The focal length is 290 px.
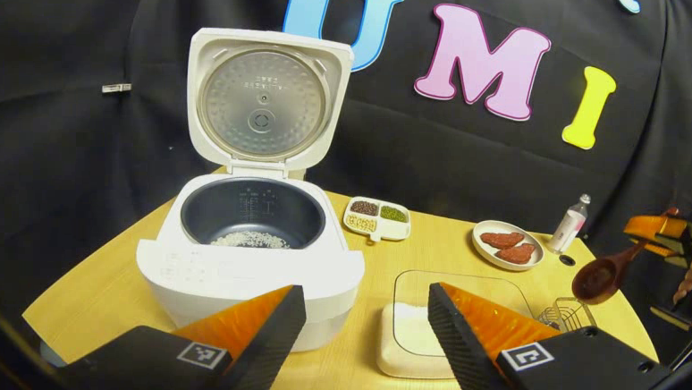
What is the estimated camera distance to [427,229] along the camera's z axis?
70.7 centimetres

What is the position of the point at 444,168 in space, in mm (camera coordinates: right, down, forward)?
(286, -82, 790)

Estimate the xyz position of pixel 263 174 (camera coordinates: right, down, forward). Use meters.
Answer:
(-0.145, -0.037, 0.486)

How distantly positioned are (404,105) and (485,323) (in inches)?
28.03

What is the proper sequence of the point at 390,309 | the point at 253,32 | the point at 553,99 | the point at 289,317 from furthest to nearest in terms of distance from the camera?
the point at 553,99
the point at 390,309
the point at 253,32
the point at 289,317

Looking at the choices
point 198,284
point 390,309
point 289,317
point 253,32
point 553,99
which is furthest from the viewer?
point 553,99

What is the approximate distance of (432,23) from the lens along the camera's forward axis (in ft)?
1.951

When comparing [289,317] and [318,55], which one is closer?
[289,317]

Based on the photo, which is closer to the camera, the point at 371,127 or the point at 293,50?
the point at 293,50

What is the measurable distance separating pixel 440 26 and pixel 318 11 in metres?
0.337

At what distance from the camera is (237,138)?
1.437 feet

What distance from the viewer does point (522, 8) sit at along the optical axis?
1.637ft

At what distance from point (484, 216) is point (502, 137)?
295 mm

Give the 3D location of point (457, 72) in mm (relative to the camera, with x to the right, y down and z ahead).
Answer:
(296, -365, 651)

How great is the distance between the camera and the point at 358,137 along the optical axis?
781 mm

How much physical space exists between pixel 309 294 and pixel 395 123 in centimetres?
62.4

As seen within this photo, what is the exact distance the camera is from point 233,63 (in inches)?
13.79

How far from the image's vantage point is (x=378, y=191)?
85.4 centimetres

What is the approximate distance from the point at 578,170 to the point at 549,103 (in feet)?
0.964

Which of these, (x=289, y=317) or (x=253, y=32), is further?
(x=253, y=32)

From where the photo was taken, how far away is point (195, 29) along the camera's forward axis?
64.3cm

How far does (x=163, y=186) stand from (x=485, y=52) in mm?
1137

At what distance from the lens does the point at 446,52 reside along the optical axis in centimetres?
62.7
